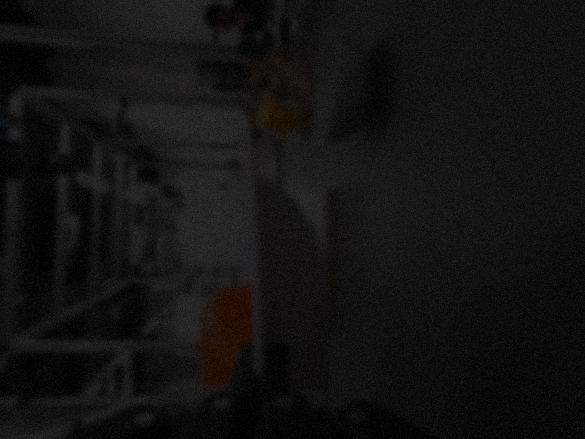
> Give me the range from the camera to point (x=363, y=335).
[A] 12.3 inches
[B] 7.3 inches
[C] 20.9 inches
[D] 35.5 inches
[C]
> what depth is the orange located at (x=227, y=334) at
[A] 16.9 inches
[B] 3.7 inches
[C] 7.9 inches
[C]
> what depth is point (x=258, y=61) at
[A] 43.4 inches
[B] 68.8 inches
[A]
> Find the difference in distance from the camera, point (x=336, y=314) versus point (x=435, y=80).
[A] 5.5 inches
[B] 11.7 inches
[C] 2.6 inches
[B]
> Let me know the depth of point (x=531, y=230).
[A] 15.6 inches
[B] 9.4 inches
[B]
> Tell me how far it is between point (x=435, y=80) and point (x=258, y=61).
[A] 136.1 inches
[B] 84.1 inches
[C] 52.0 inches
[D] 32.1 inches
[D]
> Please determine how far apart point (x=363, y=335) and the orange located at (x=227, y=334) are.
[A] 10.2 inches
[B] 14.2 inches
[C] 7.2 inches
[B]
